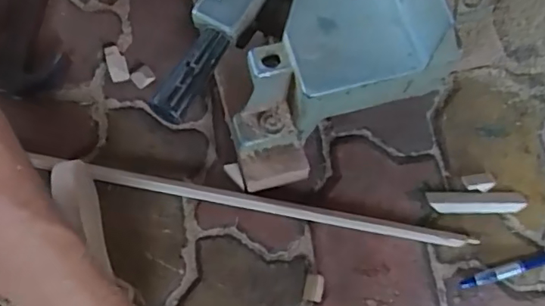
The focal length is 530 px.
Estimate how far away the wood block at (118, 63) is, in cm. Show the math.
Edges: (111, 46), (122, 82)
True size ≈ 3.8 cm
Size in pixels = √((122 - 111)² + (82 - 46)²) = 38 px
Depth = focal length × true size / size in pixels = 530 × 3.8 / 38 = 53.0 cm
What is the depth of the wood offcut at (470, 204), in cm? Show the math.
Edges: (428, 202), (527, 202)
True size ≈ 9.3 cm
Size in pixels = 527 - 428 = 99 px
Depth = focal length × true size / size in pixels = 530 × 9.3 / 99 = 49.8 cm
